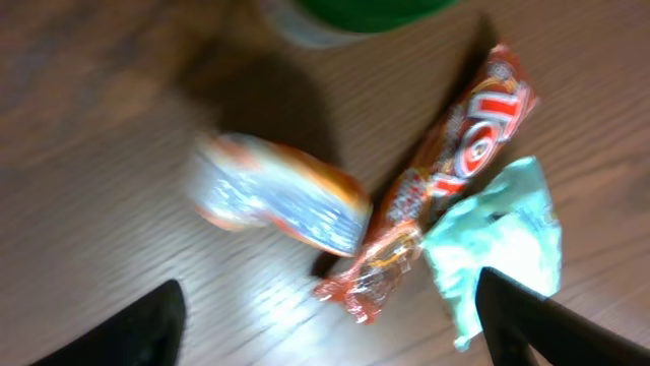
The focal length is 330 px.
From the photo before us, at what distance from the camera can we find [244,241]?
0.184m

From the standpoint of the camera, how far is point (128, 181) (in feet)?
0.524

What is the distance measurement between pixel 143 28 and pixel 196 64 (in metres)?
0.025

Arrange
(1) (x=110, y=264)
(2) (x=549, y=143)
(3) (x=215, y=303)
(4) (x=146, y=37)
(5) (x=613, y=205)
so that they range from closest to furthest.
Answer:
(4) (x=146, y=37)
(1) (x=110, y=264)
(3) (x=215, y=303)
(2) (x=549, y=143)
(5) (x=613, y=205)

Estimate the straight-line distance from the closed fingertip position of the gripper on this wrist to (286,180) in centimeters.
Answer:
5.2

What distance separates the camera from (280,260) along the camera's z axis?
0.634ft

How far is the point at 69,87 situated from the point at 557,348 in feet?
0.622

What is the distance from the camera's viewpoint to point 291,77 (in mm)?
165

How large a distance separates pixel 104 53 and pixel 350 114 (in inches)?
4.65

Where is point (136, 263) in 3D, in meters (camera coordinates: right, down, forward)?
(-0.098, 0.043, 0.172)

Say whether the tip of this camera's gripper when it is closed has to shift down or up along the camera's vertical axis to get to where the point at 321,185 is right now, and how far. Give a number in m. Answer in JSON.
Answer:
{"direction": "up", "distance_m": 0.033}

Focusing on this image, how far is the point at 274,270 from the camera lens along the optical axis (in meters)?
0.194

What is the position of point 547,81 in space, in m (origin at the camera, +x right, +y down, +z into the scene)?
(0.142, -0.063, 0.206)

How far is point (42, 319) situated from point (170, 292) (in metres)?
0.136

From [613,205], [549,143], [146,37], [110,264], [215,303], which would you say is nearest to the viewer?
[146,37]

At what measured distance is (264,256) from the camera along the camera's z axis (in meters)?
0.190

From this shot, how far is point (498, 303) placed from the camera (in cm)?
8.3

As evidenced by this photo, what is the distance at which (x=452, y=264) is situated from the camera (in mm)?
195

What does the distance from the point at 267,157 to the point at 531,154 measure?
185mm

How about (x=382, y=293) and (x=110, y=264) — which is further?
(x=382, y=293)

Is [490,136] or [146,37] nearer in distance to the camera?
[146,37]

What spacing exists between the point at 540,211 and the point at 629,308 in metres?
0.224

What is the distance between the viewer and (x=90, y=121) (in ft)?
0.488

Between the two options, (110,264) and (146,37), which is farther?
(110,264)

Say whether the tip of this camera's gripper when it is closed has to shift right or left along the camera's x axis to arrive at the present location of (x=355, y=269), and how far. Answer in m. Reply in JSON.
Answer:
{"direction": "right", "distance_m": 0.020}

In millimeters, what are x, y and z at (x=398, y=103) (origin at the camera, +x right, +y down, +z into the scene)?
(43, -44, 184)

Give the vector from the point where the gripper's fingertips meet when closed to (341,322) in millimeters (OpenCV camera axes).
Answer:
(13, 59, 124)
